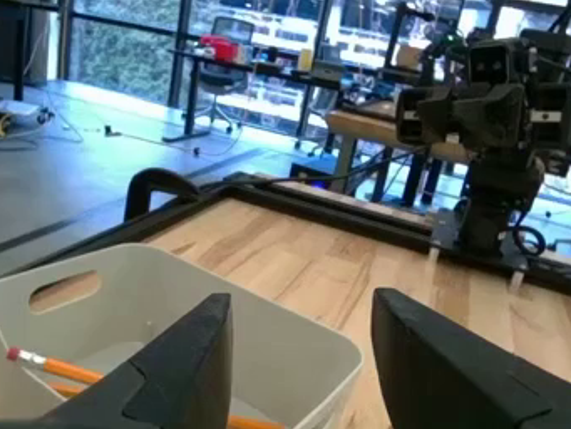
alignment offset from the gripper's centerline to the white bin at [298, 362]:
right by 0.020 m, down by 0.148 m
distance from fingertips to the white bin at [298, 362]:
0.248 m
